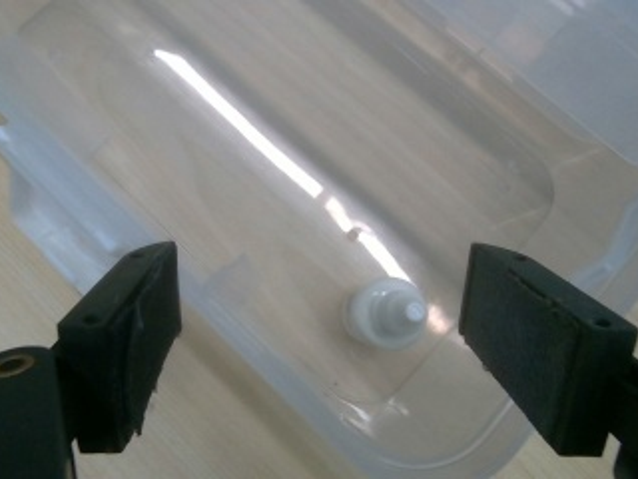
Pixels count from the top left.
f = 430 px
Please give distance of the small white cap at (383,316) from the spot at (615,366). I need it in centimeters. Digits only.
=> 16.3
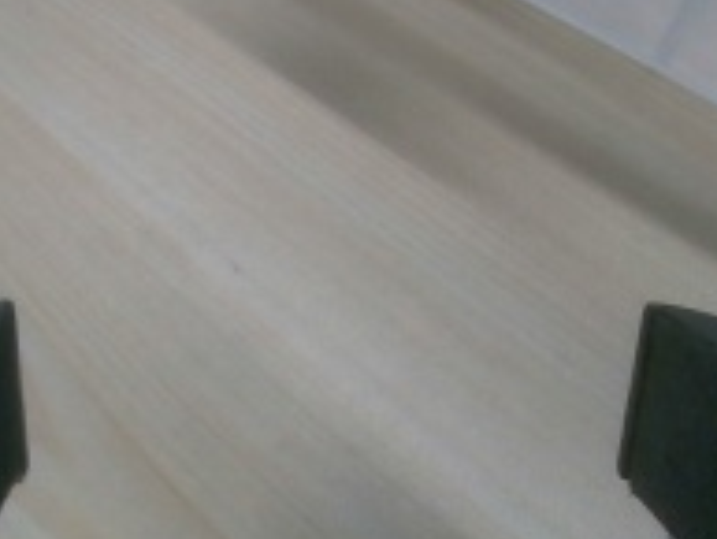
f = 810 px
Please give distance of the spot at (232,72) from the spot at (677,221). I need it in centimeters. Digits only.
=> 10.4
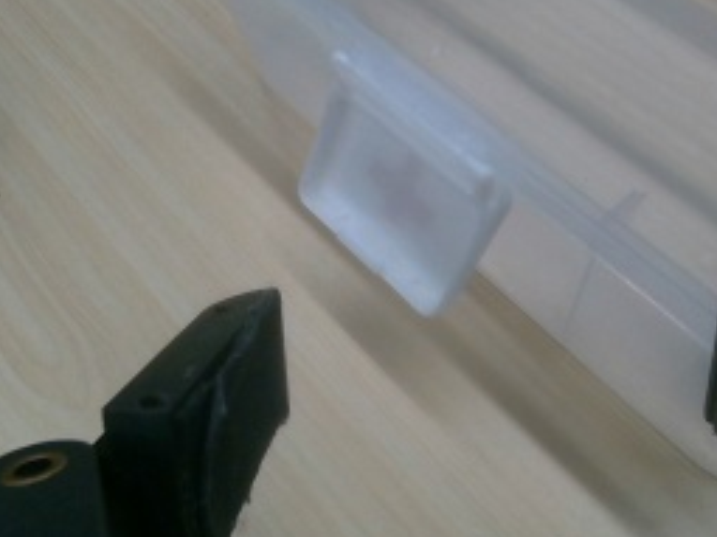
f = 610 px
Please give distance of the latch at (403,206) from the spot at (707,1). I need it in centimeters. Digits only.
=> 21.7
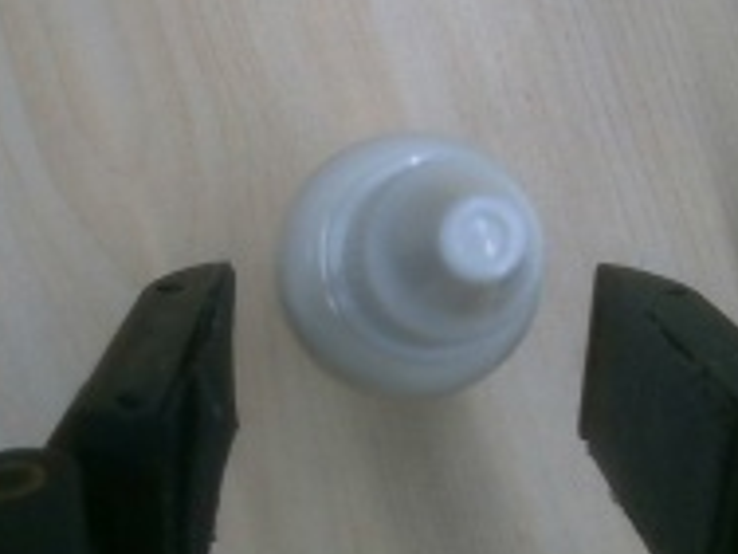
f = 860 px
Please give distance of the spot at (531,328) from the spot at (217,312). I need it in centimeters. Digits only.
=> 6.9
